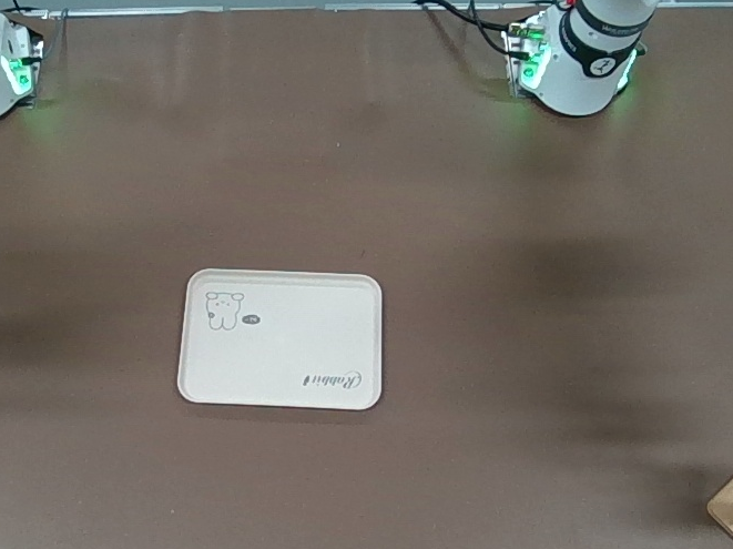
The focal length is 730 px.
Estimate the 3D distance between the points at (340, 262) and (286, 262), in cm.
8.8
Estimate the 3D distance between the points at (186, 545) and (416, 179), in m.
0.697
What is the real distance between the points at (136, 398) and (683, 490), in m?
0.801
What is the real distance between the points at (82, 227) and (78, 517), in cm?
47.1
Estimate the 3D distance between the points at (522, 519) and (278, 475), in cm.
34.9
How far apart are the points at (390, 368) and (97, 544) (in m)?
0.499
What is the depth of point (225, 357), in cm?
111.9
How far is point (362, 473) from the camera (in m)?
1.059
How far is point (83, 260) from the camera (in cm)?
118.9
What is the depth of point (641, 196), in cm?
120.7
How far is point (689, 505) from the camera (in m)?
1.033
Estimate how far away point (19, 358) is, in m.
1.130
